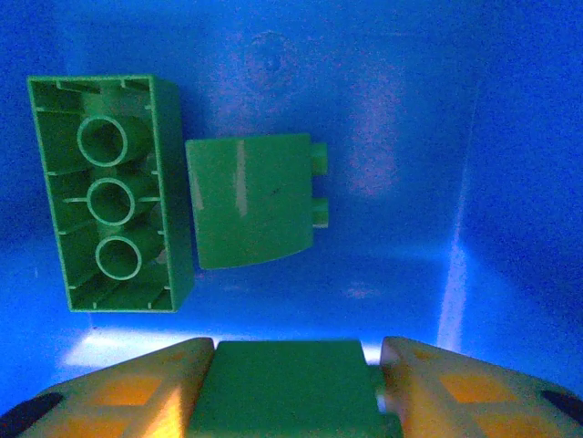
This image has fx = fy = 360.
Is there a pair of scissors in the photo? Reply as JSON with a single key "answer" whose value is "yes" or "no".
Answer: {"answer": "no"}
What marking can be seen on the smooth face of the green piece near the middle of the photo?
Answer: It has a pale, streaky vertical mark that looks like a reflection or scuff.
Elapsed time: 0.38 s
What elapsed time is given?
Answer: 0.38 s
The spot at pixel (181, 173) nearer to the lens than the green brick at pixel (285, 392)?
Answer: nope
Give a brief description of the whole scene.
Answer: Green plastic toy bricks lie on a glossy blue surface that looks like the inside of a bin. One is seen from its hollow side and another lies with a smooth face toward the camera. At the bottom edge, a third green piece sits between two blurry gripper fingers with orange areas.
